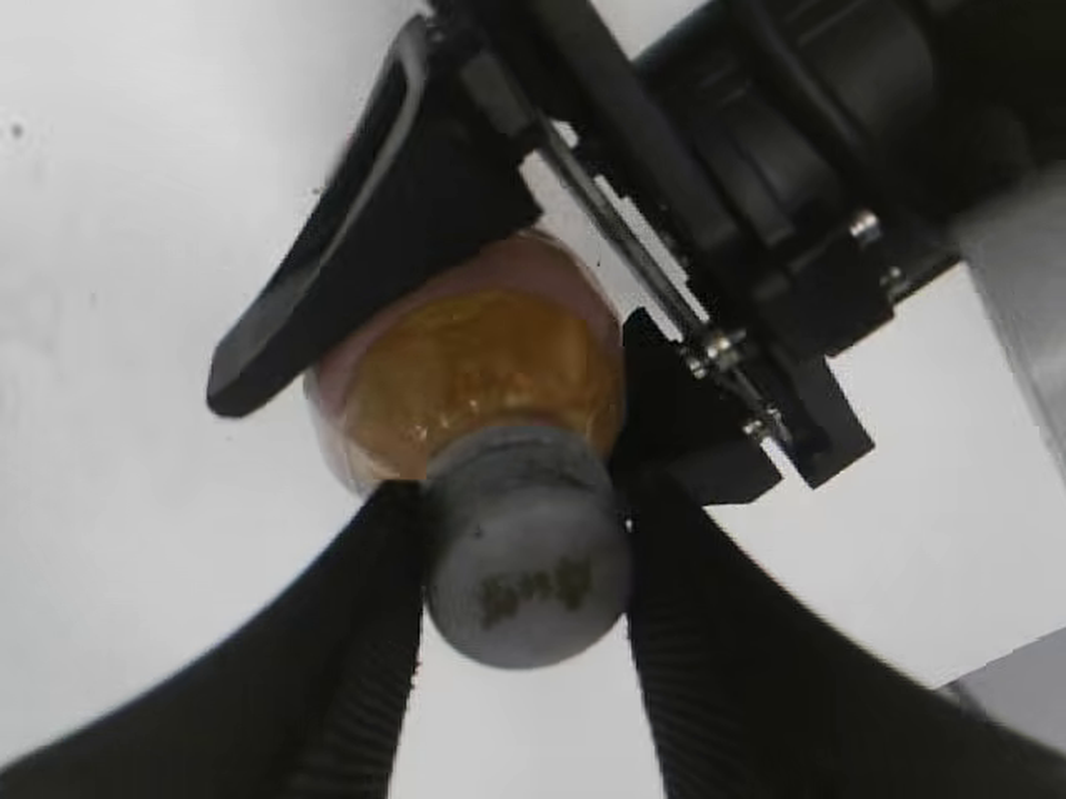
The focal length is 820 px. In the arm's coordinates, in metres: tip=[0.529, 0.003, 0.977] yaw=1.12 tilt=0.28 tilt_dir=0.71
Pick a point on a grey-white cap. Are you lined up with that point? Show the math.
Grey-white cap: pixel (525, 568)
Spot straight below the gripper: (528, 539)
Error right in the image ≈ -0.004 m
Error up in the image ≈ 0.009 m, ignoring height (the point only appears below the landing spot because of the viewpoint)
Image right, in the arm's axes = (cos(yaw), sin(yaw)) = (cos(1.12), sin(1.12)) = (0.436, 0.900)
Image up, in the arm's axes = (-sin(yaw), cos(yaw)) = (-0.900, 0.436)
Move = error right × image right + error up × image up = -0.004 × (0.436, 0.900) + 0.009 × (-0.900, 0.436) = (-0.010, 0.000) m
Target = tip + move = (0.529, 0.003) + (-0.010, 0.000) = (0.519, 0.003) m
Distance to move = √((-0.010)² + 0.000²) = 0.010 m
Lined up (within 0.02 m)? 0.010 < 0.02, so yes
